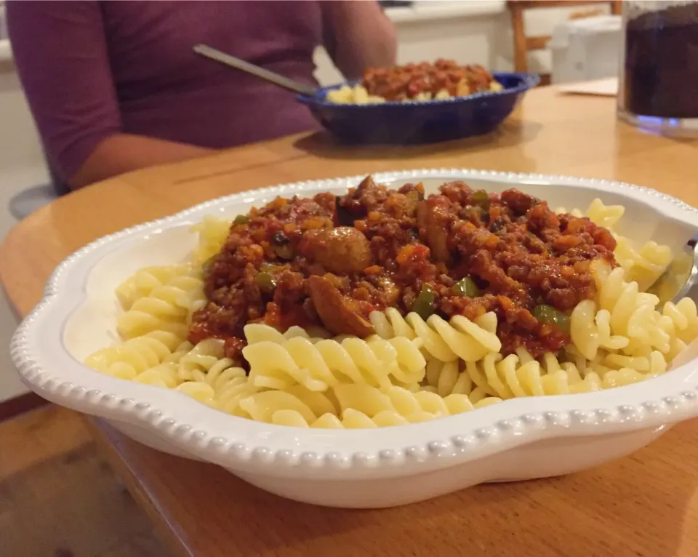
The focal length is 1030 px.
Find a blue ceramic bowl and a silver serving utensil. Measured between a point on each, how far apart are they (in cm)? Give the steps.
Blue ceramic bowl: at (420, 115), depth ≈ 96.3 cm
Silver serving utensil: at (254, 70), depth ≈ 99.8 cm
Offset in the image plane ≈ 16.5 cm
Depth offset = 99.8 − 96.3 = 3.5 cm
Straight-line distance = √(offset in the image plane² + depth offset²) = √(16.5² + 3.5²) = 16.9 cm
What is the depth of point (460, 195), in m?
0.694
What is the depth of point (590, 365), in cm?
61.8
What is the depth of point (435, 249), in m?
0.654
